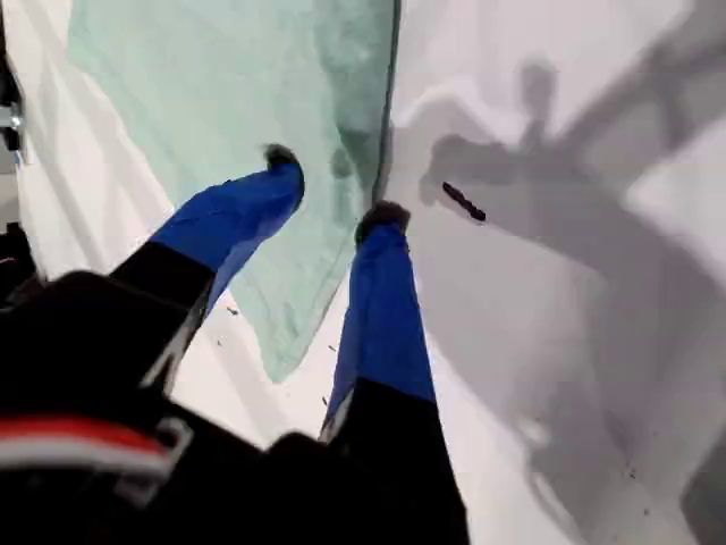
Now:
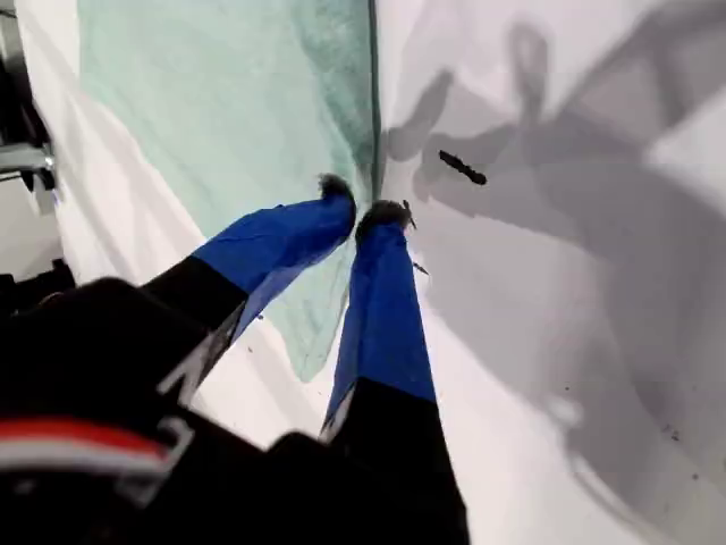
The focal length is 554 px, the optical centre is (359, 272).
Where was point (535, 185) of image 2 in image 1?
[532, 229]
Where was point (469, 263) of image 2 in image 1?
[459, 290]
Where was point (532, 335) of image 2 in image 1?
[512, 363]
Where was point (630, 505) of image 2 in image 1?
[585, 526]
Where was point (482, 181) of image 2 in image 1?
[482, 217]
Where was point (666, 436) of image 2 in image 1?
[624, 472]
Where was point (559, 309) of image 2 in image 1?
[541, 343]
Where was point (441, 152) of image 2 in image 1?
[445, 184]
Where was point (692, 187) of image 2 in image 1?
[676, 252]
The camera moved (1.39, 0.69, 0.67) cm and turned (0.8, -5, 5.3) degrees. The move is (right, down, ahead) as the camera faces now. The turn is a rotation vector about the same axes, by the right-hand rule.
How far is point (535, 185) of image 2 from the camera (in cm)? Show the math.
Match in image 1: (532, 229)
Lens distortion: small
Without the rotation = (532, 229) rotated by (-0.8, 5, -5.3) degrees = (582, 217)
Shift in x = 582 − 535 = 47 px
Pixels from centre = 582 − 359 = 223 px
Depth = (focal length × move right − pixels from centre × move ahead) ÷ shift = (554 × 1.39 − 223 × 0.67) ÷ 47 = (770.06 − 149.41) ÷ 47 = 620.65 ÷ 47 = 13.2 cm
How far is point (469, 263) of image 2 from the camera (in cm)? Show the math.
Match in image 1: (459, 290)
Lens distortion: small
Without the rotation = (459, 290) rotated by (-0.8, 5, -5.3) degrees = (511, 286)
Shift in x = 511 − 469 = 42 px
Pixels from centre = 511 − 359 = 152 px
Depth = (focal length × move right − pixels from centre × move ahead) ÷ shift = (554 × 1.39 − 152 × 0.67) ÷ 42 = (770.06 − 101.84) ÷ 42 = 668.22 ÷ 42 = 15.9 cm
